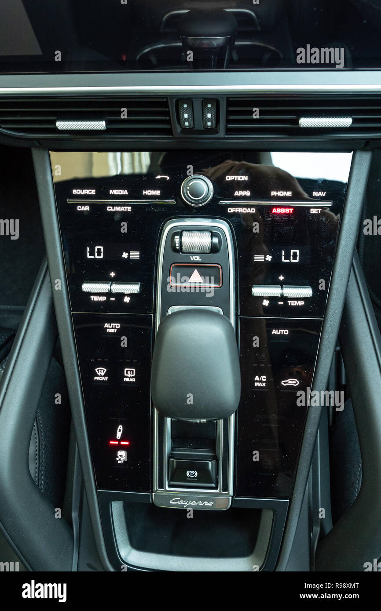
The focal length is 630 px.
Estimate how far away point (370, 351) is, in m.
0.62
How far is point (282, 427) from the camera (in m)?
0.62
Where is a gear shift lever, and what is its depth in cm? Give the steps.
Location: (195, 366)
Edge pixels: (194, 309), (197, 419)
Apparent size = sqrt((197 - 194)^2 + (419 - 309)^2) = 110 px
Actual size ≈ 9.0 cm
Distance from the camera = focal length * actual size / apparent size = 630 * 9.0 / 110 = 51.5 cm
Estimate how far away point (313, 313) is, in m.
0.60
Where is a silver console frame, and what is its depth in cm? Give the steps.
Location: (194, 493)
Edge pixels: (194, 507), (196, 219)
Apparent size = sqrt((196 - 194)^2 + (507 - 219)^2) = 288 px
Actual size ≈ 28.8 cm
Distance from the camera = focal length * actual size / apparent size = 630 * 28.8 / 288 = 63.0 cm
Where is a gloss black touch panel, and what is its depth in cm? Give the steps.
Location: (244, 197)
Edge pixels: (60, 221), (339, 226)
Apparent size = sqrt((339 - 60)^2 + (226 - 221)^2) = 279 px
Actual size ≈ 26.2 cm
Distance from the camera = focal length * actual size / apparent size = 630 * 26.2 / 279 = 59.2 cm
